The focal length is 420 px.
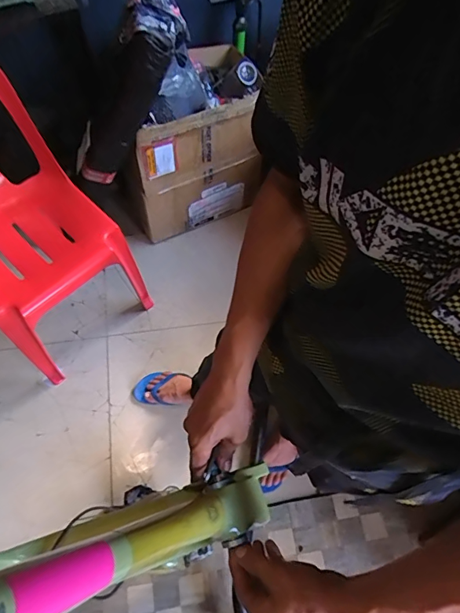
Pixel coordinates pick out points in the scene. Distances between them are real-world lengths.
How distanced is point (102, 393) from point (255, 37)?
129.1 cm

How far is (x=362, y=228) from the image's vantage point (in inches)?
10.79

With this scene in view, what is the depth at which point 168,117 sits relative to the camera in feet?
4.206

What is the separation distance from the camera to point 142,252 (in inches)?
61.65

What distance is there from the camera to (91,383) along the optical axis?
1.377 m

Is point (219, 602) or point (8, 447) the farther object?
point (8, 447)

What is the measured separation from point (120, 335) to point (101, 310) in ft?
0.425

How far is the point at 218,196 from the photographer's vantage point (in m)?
1.531

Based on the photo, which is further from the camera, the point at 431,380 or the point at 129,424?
the point at 129,424

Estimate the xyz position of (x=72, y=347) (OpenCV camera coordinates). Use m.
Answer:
(-0.533, 0.140, 1.434)

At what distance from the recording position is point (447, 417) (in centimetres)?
31.1

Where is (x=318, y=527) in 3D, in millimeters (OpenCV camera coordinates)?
(250, 626, 1199)

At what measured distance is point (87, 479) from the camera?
48.67 inches

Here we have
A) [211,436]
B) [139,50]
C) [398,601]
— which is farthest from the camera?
[139,50]

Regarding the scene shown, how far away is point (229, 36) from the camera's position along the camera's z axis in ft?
4.555

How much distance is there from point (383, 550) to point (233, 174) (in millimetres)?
1239

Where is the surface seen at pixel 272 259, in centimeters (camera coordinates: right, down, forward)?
(4.7, -5.3, 47.9)

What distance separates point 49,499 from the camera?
1.198 meters

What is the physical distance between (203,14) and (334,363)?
1.271m

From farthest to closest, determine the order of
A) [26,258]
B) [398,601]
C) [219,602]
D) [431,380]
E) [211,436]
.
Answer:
1. [26,258]
2. [219,602]
3. [211,436]
4. [398,601]
5. [431,380]

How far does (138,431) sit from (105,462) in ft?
0.420

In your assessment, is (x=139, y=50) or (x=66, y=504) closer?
(x=139, y=50)

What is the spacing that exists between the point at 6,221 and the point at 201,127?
2.017 ft
